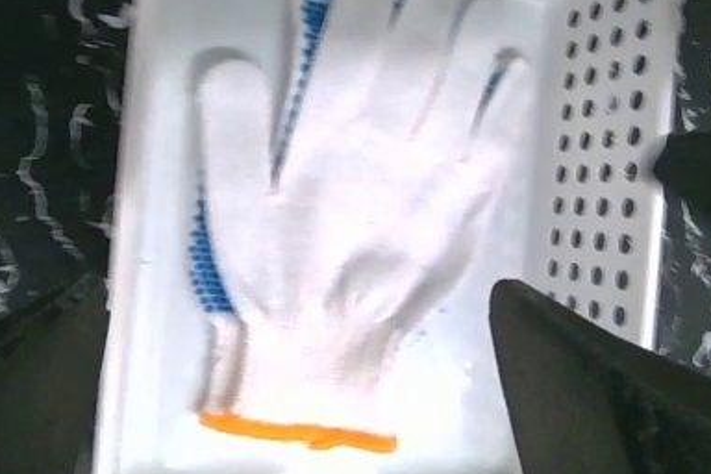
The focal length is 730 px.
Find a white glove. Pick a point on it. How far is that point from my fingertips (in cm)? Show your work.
Where the fingertips would meet: pixel (297, 294), depth ≈ 14.9 cm
White glove: pixel (345, 237), depth ≈ 32.7 cm
Ahead = object depth − fingertip depth = 32.7 − 14.9 = 17.8 cm
Right of the fingertips ≈ 2.1 cm
Down from the fingertips ≈ -0.3 cm
Straight-line distance = √(ahead² + right² + down²) = √(17.8² + 2.1² + (-0.3)²) = 17.9 cm
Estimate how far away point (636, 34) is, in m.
0.302
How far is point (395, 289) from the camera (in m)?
0.329
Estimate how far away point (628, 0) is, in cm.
30.8
